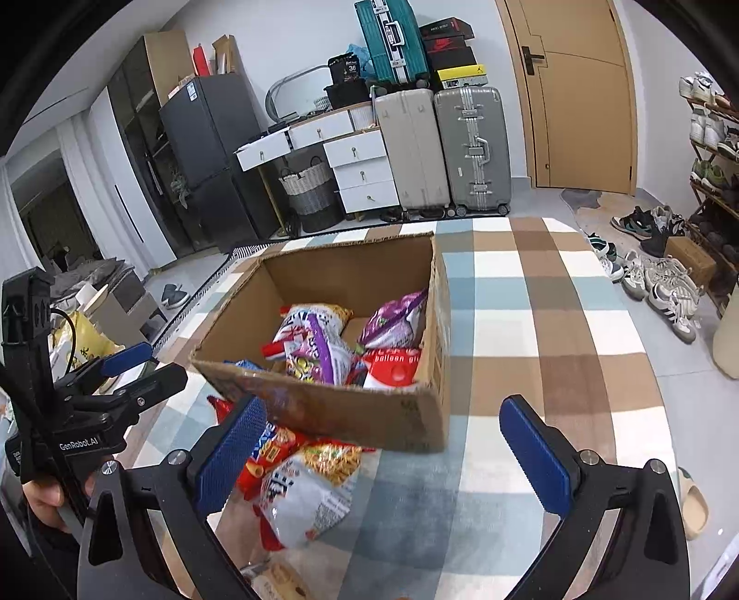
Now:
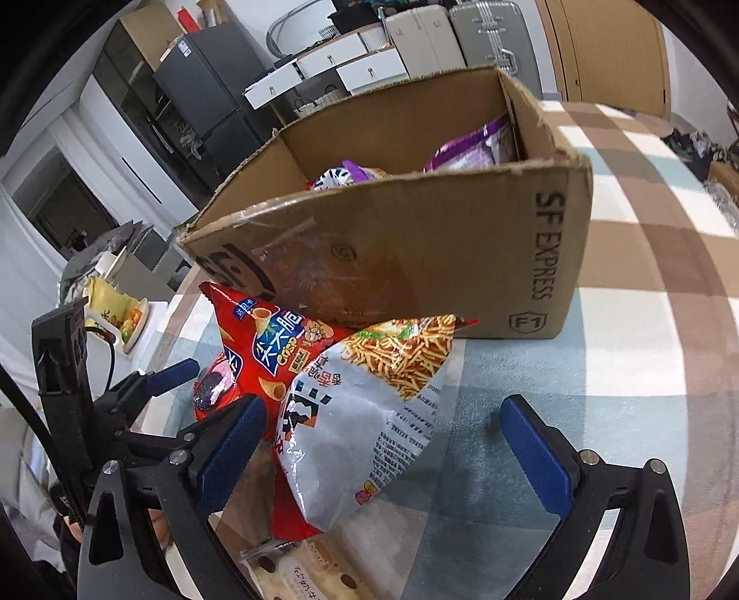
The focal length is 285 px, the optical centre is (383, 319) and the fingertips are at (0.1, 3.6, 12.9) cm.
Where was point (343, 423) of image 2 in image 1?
[300, 496]
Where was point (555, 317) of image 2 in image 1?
[436, 443]
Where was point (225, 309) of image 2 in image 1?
[227, 414]
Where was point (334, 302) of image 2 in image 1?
[296, 417]
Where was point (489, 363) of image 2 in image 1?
[395, 465]
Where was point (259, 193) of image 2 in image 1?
[247, 318]
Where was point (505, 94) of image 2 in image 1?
[432, 267]
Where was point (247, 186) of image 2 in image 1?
[236, 313]
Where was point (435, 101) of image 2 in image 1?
[383, 261]
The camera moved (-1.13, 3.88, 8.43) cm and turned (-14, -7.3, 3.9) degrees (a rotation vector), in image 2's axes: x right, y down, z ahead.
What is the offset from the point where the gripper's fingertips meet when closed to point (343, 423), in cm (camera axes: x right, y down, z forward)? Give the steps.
Same point in image 1: (300, 496)
Lens distortion: too large to triangulate
Depth ≈ 8.8 cm
Right of the camera ≈ -1.3 cm
Down from the camera ≈ 3.4 cm
From the fingertips = (right, down, depth) - fingertips = (-1.3, 3.4, 8.8) - (0.1, 3.6, 12.9) = (-1.4, -0.2, -4.1) cm
Between the fingers? maybe
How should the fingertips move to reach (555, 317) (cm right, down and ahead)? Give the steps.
Same point in image 1: (436, 443)
Lens distortion: too large to triangulate
Depth ≈ 11.1 cm
Right of the camera ≈ 7.7 cm
Down from the camera ≈ -0.1 cm
From the fingertips = (right, down, depth) - fingertips = (7.7, -0.1, 11.1) - (0.1, 3.6, 12.9) = (7.6, -3.7, -1.8) cm
Between the fingers? no
